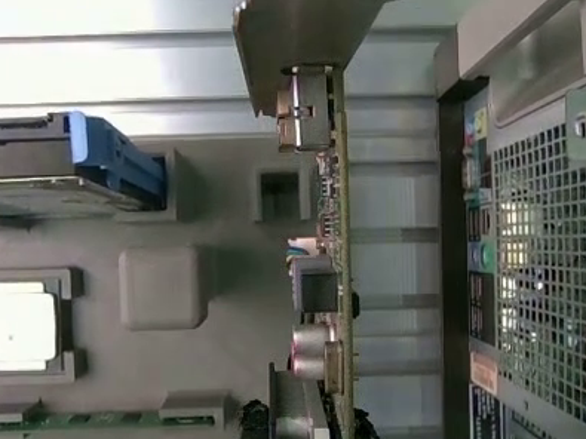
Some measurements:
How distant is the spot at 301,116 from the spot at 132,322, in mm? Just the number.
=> 114
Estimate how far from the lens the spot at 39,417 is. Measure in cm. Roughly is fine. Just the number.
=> 32
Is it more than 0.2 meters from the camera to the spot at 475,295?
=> yes
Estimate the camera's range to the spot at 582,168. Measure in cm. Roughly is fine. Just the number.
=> 21
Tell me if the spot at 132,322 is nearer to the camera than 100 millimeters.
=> no
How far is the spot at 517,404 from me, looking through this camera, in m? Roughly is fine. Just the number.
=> 0.27
